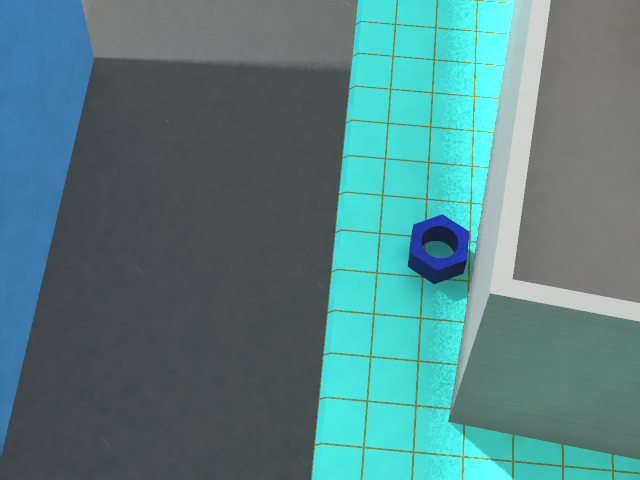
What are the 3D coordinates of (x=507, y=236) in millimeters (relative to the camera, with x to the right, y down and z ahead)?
(41, -1, 258)

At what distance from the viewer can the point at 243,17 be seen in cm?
143.8

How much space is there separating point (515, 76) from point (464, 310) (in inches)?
2.71

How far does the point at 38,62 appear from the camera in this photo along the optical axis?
3.820 feet

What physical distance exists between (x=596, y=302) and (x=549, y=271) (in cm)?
8.6

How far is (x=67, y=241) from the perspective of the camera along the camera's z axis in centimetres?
127.8

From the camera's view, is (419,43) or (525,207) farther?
(419,43)

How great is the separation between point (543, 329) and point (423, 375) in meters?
0.07

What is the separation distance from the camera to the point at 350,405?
1.044ft

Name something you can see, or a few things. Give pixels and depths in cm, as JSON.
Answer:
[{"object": "nut", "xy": [446, 235], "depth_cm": 34.0}]

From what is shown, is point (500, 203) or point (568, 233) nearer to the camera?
point (500, 203)

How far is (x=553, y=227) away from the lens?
34.4cm

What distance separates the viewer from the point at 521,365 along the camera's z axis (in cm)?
27.8

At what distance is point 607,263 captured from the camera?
0.34m

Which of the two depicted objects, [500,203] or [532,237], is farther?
[532,237]

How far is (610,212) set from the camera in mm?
347

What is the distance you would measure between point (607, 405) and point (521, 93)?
3.08 inches

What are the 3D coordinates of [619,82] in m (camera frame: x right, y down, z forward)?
(0.093, -0.049, 0.371)
